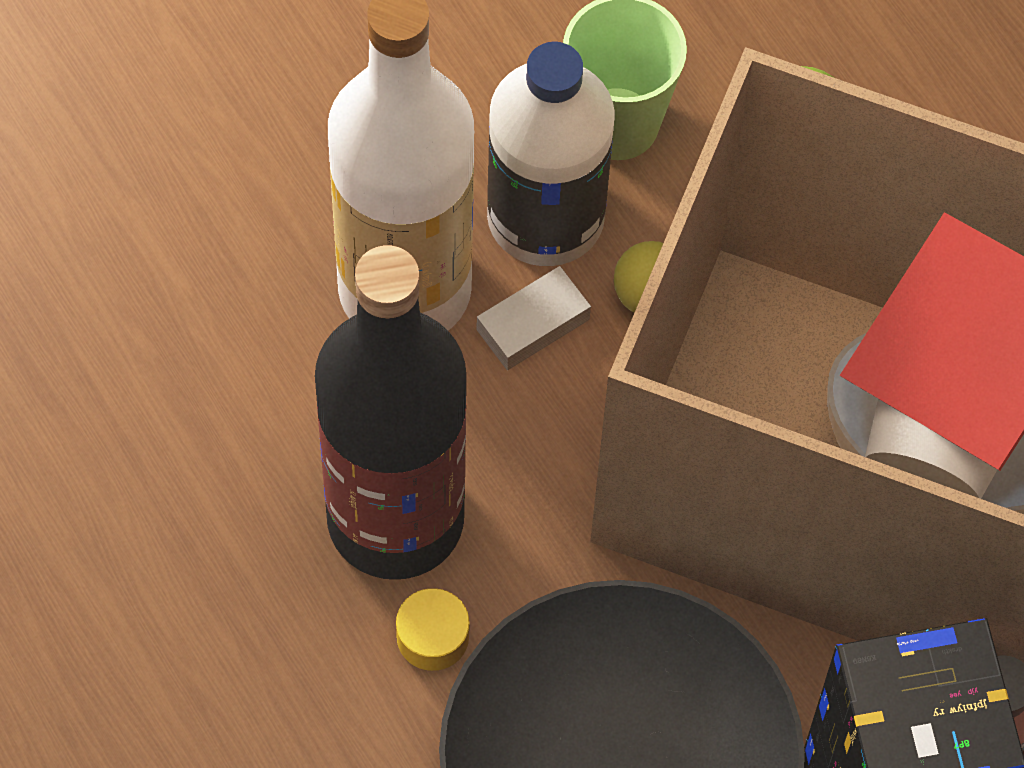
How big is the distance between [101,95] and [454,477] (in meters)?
0.365

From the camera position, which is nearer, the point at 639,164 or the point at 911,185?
the point at 911,185

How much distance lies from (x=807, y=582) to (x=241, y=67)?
467mm

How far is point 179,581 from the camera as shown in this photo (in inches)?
72.23

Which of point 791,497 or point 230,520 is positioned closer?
point 791,497

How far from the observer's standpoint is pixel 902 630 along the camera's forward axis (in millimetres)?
1791

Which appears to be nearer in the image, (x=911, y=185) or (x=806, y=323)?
(x=911, y=185)

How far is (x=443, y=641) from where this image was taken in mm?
1799

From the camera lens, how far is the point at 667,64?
1911 mm

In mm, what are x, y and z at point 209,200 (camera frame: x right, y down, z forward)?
(-174, -105, 1931)

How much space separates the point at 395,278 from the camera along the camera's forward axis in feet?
5.176

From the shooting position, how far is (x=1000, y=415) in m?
1.686

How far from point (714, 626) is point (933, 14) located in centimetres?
42.7

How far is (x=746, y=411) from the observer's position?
1.879 metres

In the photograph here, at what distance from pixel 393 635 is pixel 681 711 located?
161mm

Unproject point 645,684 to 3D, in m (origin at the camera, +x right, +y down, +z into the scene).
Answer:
(0.072, 0.162, 1.808)

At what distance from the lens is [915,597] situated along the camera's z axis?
5.726ft
